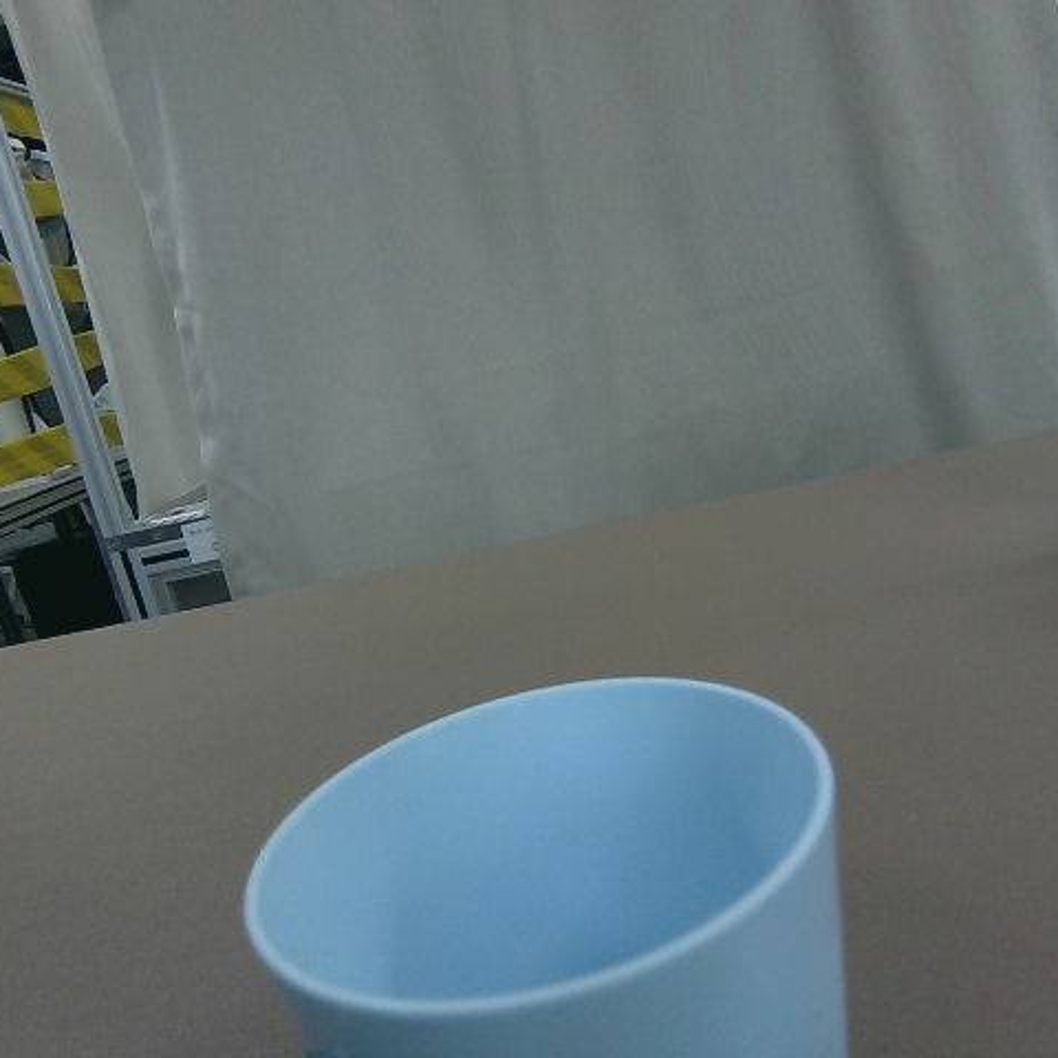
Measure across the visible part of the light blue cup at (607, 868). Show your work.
True size ≈ 8.9 cm
Edge pixels: (254, 868), (834, 868)
Size in pixels = 834 - 254 = 580 px
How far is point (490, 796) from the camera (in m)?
0.194
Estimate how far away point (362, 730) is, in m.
0.396
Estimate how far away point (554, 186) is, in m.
1.130
